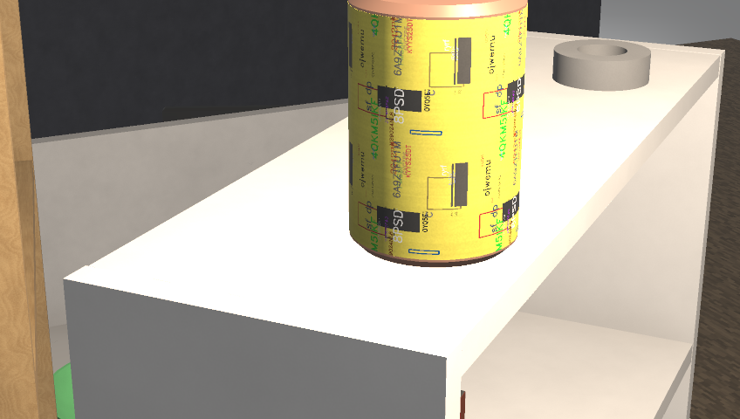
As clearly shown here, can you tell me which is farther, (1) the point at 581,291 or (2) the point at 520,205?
(1) the point at 581,291

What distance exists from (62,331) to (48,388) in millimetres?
342

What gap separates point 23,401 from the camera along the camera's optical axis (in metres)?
0.720

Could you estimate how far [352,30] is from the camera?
0.525 meters

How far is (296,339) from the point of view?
485 mm

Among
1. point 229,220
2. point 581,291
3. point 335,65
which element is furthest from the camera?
point 335,65

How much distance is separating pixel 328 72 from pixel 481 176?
13.489 feet

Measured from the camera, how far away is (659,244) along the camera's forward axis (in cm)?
96.0

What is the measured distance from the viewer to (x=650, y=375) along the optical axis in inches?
36.40

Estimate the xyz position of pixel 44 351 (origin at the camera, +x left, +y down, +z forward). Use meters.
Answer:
(0.300, 0.131, 1.193)

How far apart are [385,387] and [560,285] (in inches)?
21.61

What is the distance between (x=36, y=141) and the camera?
148.0 centimetres

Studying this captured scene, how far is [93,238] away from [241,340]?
3.550ft

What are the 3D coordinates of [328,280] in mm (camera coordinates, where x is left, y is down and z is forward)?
(17, 29, 525)

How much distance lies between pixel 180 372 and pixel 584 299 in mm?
542

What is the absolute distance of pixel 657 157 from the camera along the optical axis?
93.9cm

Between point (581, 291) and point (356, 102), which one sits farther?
point (581, 291)

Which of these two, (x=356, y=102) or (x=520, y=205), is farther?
(x=520, y=205)

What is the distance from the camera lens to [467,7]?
501mm

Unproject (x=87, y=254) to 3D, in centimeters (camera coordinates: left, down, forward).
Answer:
(33.8, 5.4, 154.4)

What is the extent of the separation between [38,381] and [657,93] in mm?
672

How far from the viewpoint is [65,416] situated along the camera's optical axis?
1.301 meters

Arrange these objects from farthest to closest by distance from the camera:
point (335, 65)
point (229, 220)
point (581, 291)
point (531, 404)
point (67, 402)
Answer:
point (335, 65)
point (67, 402)
point (581, 291)
point (531, 404)
point (229, 220)
